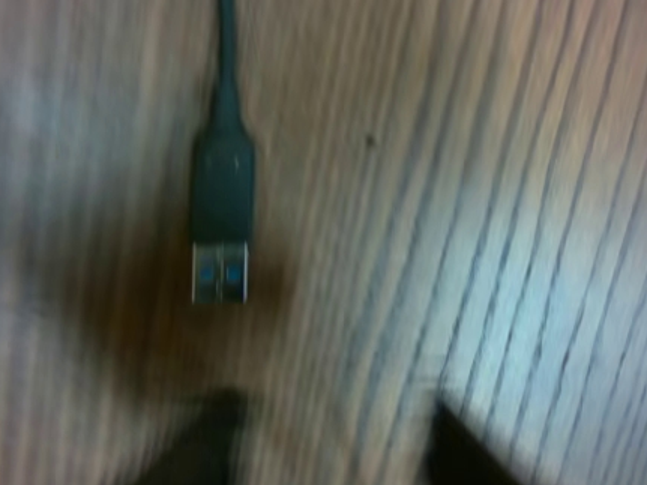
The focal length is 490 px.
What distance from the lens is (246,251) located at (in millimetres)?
124

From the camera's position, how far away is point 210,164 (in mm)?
117

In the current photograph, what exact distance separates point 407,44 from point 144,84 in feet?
0.21

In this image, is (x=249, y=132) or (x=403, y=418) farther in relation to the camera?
(x=403, y=418)

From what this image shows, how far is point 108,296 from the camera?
12.1 cm

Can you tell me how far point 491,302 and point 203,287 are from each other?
0.08 metres

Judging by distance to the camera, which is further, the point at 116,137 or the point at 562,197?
the point at 562,197

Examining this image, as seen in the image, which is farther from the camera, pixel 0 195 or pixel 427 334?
pixel 427 334

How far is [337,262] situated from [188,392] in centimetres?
5.2

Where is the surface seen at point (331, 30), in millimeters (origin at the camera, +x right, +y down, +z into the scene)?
(2, -51, 117)

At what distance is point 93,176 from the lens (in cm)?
11.5

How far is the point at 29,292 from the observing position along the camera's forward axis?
11.8cm

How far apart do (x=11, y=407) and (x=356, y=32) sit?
125mm

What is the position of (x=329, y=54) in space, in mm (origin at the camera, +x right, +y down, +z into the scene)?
(2, -46, 118)

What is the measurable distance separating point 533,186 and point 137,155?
104 millimetres

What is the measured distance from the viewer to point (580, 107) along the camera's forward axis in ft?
0.43

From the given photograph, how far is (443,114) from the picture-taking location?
0.411 feet

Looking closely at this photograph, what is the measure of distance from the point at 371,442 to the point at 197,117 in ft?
0.33

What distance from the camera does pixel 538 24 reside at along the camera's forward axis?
125 mm

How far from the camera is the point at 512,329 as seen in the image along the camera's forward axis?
0.464ft

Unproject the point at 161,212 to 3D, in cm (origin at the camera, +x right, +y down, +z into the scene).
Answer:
(-3.9, -0.7, 11.9)
